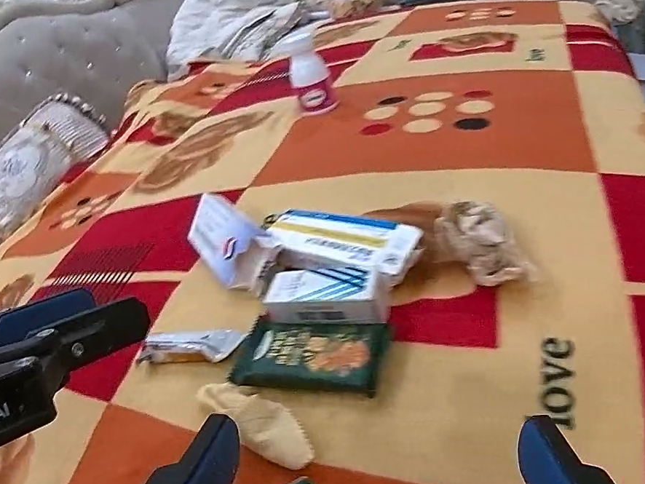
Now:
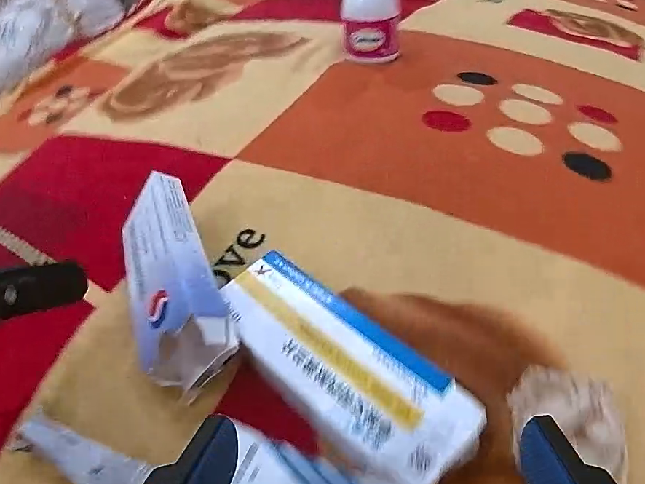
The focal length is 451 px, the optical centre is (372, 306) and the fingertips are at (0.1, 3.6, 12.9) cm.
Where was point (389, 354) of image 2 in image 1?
[363, 224]
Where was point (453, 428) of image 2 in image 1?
[406, 240]
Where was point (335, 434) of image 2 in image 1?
[342, 262]
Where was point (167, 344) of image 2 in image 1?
[239, 260]
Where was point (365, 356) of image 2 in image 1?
[350, 229]
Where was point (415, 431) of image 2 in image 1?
[385, 247]
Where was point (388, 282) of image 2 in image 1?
[358, 209]
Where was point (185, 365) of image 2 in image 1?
[251, 267]
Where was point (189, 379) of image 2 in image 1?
[256, 272]
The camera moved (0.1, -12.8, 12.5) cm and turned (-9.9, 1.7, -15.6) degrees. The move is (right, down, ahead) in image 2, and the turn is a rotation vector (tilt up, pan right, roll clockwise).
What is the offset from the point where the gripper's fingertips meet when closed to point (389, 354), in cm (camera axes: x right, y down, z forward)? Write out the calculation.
In image 1: (363, 224)
Lens distortion: small
With the camera's turn undone = (363, 224) rotated by (9.9, -1.7, 15.6) degrees = (383, 140)
Parallax in y = 140 − 354 = -214 px
Pixels from centre = 140 − 306 = -166 px
Depth = (focal length × move down − pixels from centre × move ahead) / parallax = (451 × (-12.8) − (-166) × 12.5) / (-214) = (-5772.8 − (-2075)) / (-214) = -3697.8 / (-214) = 17.3 cm
Right of the camera = (x − centre x) × depth / focal length = (389 − 372) × 17.3 / 451 = 0.7 cm
Down from the camera = (y − centre y) × depth / focal length = (354 − 306) × 17.3 / 451 = 1.8 cm
Offset = (right, down, depth) − fingertips = (0.7, 1.8, 17.3) − (0.1, 3.6, 12.9) = (0.6, -1.8, 4.4) cm
Would the fingertips close on that exact spot? no
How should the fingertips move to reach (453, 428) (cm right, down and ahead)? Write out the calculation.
In image 1: (406, 240)
Lens distortion: small
With the camera's turn undone = (406, 240) rotated by (9.9, -1.7, 15.6) degrees = (422, 169)
Parallax in y = 169 − 428 = -259 px
Pixels from centre = 169 − 306 = -137 px
Depth = (focal length × move down − pixels from centre × move ahead) / parallax = (451 × (-12.8) − (-137) × 12.5) / (-259) = (-5772.8 − (-1712.5)) / (-259) = -4060.3 / (-259) = 15.7 cm
Right of the camera ≈ 3.0 cm
Down from the camera ≈ 4.4 cm
Offset = (right, down, depth) − fingertips = (3.0, 4.4, 15.7) − (0.1, 3.6, 12.9) = (2.9, 0.8, 2.8) cm
Would the fingertips close on that exact spot? no
